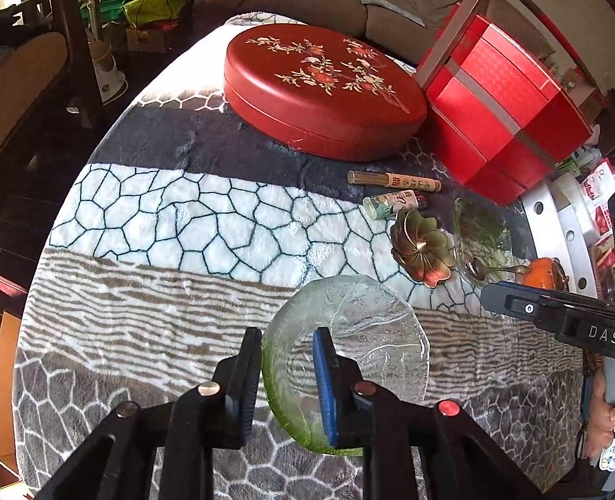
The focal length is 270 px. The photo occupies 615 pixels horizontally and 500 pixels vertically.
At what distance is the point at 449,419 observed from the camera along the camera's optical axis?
0.062m

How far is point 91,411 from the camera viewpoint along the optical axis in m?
0.126

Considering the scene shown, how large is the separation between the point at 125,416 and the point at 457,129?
41.8 centimetres

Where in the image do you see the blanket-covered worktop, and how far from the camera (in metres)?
(147, 280), 0.180 metres

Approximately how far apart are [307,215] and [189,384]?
0.552ft

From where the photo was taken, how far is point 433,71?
11.64 inches

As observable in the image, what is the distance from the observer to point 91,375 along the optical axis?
137mm

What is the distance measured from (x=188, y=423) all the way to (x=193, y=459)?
0.51 inches

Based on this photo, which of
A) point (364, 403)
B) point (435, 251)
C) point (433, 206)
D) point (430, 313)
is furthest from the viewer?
point (433, 206)

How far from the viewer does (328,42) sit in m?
0.303

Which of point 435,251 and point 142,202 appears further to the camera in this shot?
point 435,251

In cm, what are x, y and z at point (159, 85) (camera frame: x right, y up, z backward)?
(-18.5, 21.7, -27.2)

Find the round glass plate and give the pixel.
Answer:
(361,325)

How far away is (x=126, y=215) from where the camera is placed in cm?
19.5

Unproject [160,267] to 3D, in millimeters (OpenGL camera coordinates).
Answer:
(-111, -12, -187)

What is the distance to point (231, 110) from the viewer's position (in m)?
0.278

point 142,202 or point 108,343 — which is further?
point 142,202

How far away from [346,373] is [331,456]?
0.132 meters

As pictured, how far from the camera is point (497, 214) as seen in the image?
35.0cm
